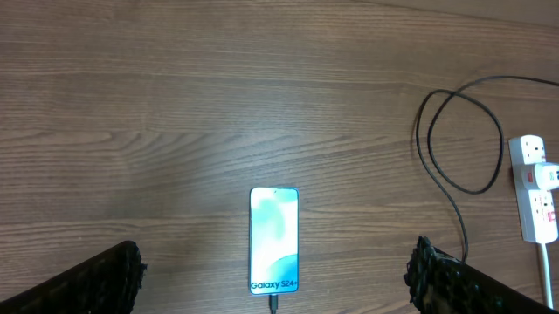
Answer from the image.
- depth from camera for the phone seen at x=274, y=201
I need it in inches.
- 17.3 inches
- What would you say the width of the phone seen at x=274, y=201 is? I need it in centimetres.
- 7.4 centimetres
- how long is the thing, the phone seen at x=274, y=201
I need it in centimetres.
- 15.7 centimetres
